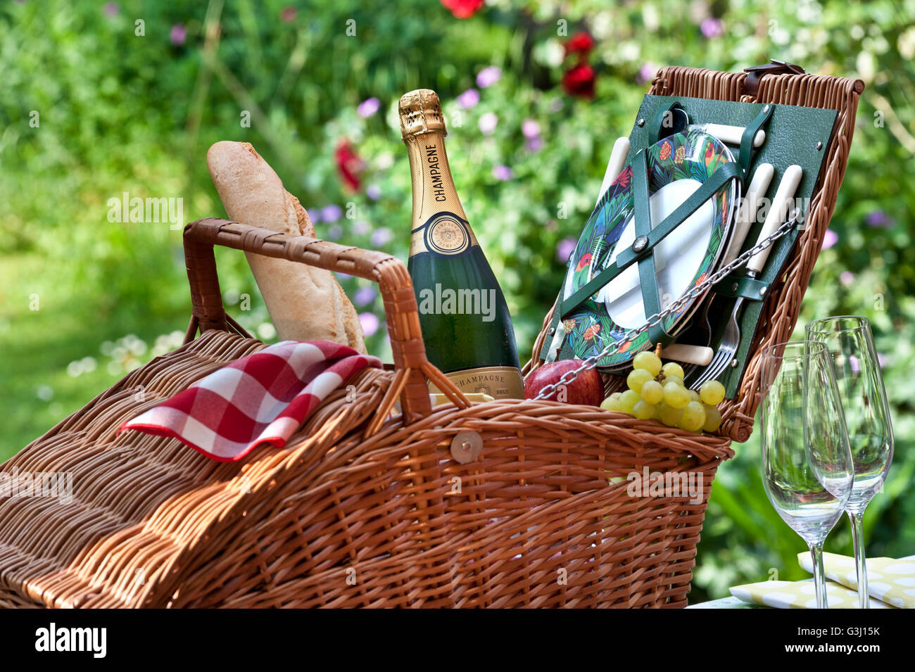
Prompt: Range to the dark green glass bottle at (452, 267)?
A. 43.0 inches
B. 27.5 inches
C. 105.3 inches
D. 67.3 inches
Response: A

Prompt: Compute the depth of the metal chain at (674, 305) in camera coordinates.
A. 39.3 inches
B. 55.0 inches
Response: A

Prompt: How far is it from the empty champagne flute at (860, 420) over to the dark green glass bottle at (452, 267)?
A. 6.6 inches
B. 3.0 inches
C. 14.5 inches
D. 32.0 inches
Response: C

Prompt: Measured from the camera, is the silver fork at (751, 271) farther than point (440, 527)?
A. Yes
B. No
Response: A

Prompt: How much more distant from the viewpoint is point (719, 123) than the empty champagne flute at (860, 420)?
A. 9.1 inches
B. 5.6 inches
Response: A

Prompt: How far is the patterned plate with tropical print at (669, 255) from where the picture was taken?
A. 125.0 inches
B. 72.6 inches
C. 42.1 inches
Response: C

